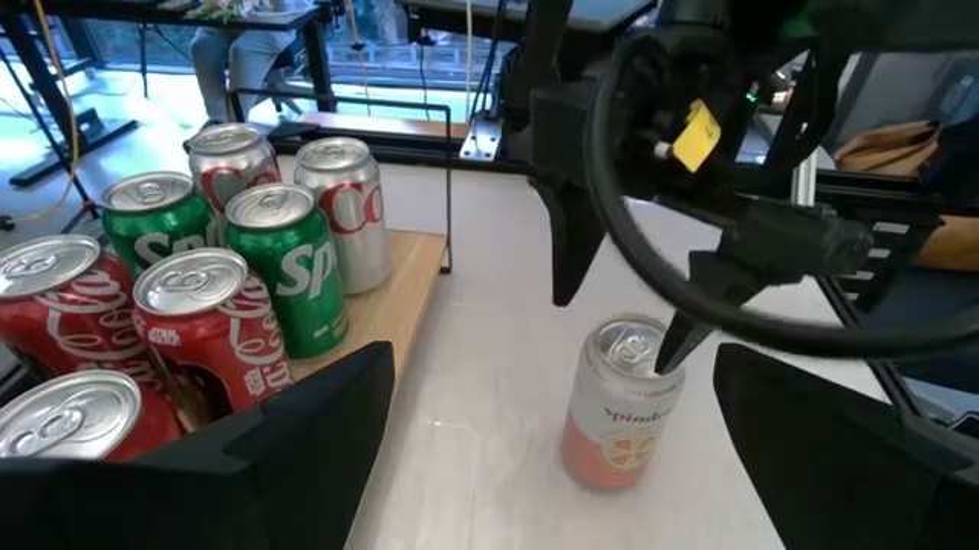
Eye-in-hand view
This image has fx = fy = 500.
1. open gripper how much for the can near (618, 410)?
about 6.2 centimetres
2. Depth of the can near (618, 410) from the viewer?
about 29.4 centimetres
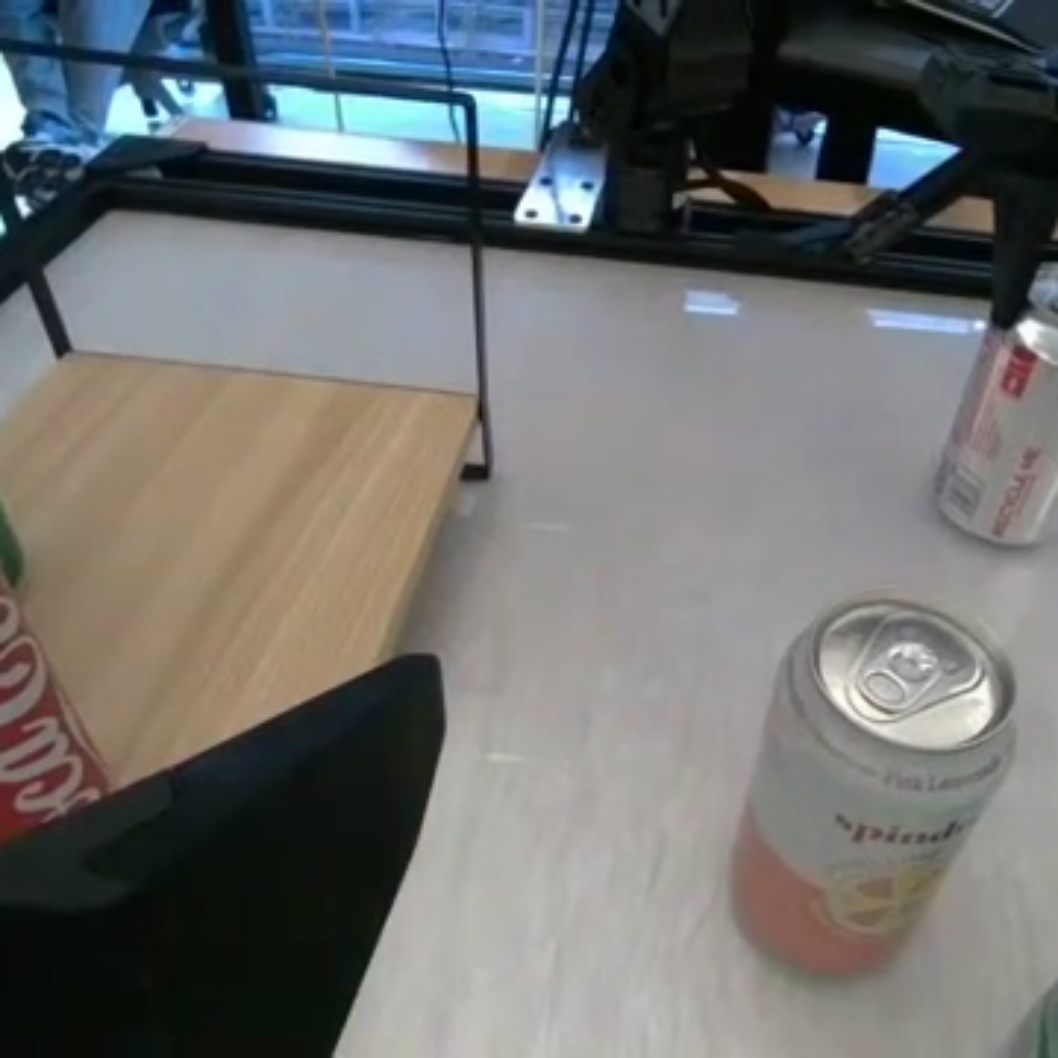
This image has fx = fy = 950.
3. open gripper how much for the pink can near (877, 780)?
about 5.9 centimetres
4. Depth of the pink can near (877, 780) from the viewer?
about 23.1 centimetres
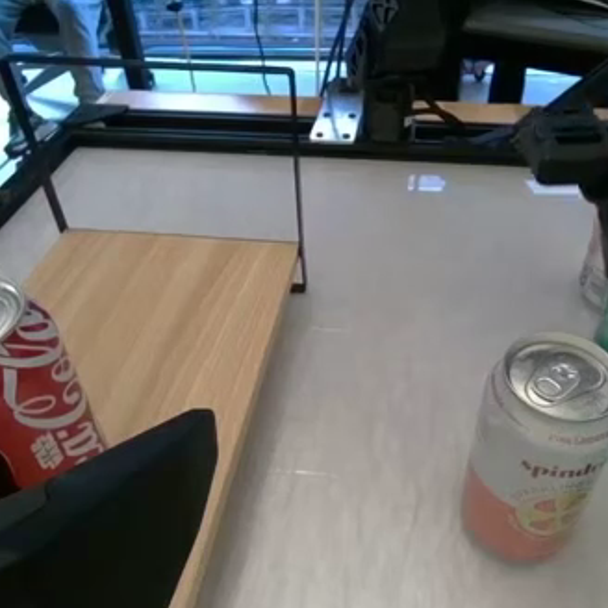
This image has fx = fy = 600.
5. open gripper how much for the pale peach-labelled can near (544, 447)?
about 5.9 centimetres
6. Depth of the pale peach-labelled can near (544, 447) from the viewer?
about 26.1 centimetres
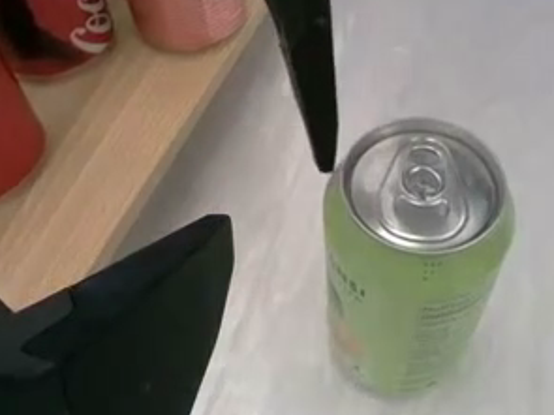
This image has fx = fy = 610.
7. open gripper how much for the light-green can near (417, 263)?
about 5.6 centimetres
8. Depth of the light-green can near (417, 263) from the viewer?
about 18.0 centimetres
